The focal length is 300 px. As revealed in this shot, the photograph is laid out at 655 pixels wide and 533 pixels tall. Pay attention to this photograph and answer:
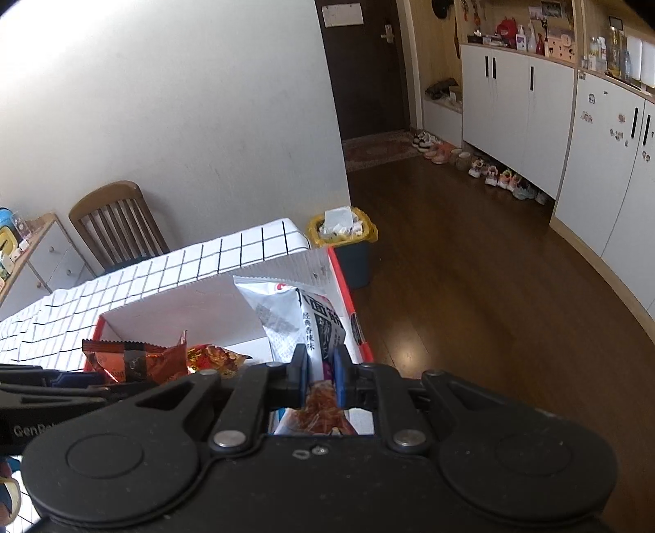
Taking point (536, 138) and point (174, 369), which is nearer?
point (174, 369)

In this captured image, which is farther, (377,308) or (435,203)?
(435,203)

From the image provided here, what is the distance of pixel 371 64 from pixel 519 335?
233.3cm

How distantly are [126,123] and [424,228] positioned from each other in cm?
147.2

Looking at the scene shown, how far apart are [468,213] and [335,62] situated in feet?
5.318

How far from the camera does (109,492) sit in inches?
1.28

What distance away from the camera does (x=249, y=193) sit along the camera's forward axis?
1131mm

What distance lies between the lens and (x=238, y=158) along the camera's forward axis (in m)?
1.030

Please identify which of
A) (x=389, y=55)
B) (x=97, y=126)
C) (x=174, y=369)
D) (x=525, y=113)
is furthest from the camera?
(x=389, y=55)

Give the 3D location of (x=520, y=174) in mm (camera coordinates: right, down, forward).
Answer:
(1211, -639, 1492)

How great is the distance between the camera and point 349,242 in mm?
1112

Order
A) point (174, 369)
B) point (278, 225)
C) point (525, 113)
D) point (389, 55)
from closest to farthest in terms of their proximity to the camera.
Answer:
point (174, 369), point (278, 225), point (525, 113), point (389, 55)

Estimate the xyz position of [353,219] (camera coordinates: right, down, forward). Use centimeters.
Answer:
(12.6, -23.2, 117.6)

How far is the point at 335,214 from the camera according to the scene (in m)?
1.188

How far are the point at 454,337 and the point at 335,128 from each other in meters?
0.898

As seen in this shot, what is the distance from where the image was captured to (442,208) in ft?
5.463

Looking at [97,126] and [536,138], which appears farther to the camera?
[536,138]

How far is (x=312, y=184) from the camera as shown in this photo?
117.4cm

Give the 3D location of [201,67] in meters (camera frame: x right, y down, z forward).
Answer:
(-0.398, -0.697, 0.772)

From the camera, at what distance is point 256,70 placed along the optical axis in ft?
2.725

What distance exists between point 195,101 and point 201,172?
10.81 inches

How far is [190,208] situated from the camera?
1.103 metres

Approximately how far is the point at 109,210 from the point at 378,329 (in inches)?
46.02
